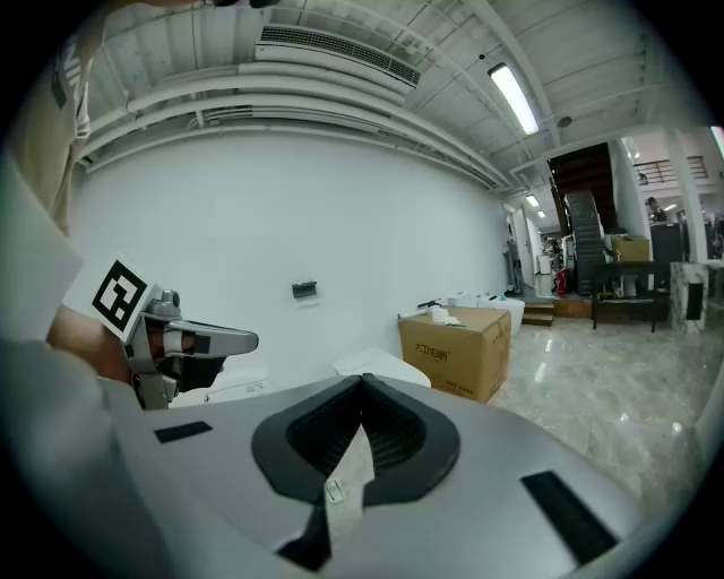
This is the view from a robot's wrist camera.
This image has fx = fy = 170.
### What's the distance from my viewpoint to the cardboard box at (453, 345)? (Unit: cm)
That's 108.8 cm.

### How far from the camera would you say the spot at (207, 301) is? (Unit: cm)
That's 92.1 cm.

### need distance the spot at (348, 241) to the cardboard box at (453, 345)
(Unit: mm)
It's about 1143 mm.

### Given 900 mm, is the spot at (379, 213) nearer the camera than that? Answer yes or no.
No

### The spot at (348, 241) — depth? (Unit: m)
Its depth is about 1.412 m.

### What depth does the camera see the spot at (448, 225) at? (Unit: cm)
About 206.7 cm from the camera.

